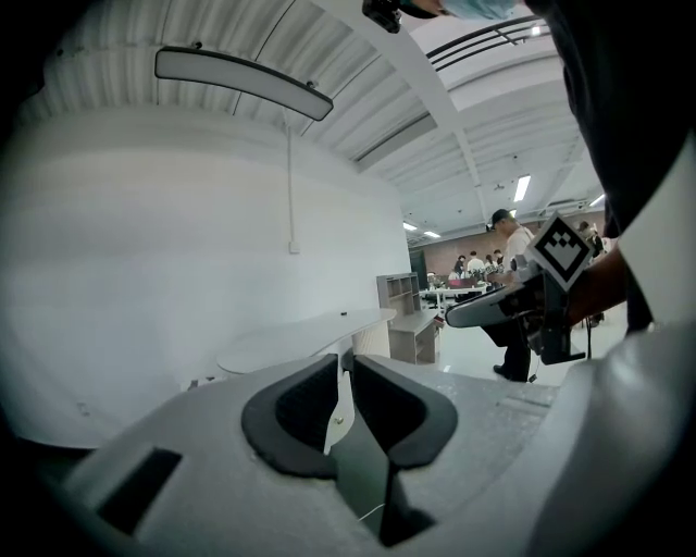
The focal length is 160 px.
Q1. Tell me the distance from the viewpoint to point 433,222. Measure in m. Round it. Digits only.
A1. 4.6

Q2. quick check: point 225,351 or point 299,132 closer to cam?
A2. point 225,351

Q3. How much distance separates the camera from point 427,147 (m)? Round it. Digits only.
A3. 1.7

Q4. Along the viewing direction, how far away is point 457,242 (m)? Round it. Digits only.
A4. 5.1

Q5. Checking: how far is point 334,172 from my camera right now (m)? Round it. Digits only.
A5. 1.7

